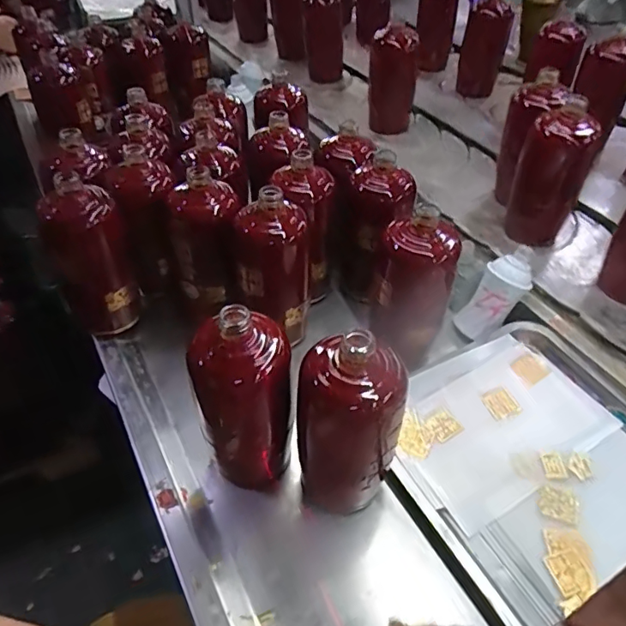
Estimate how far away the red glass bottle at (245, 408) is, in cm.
44.4
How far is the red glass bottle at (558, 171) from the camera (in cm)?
68.3
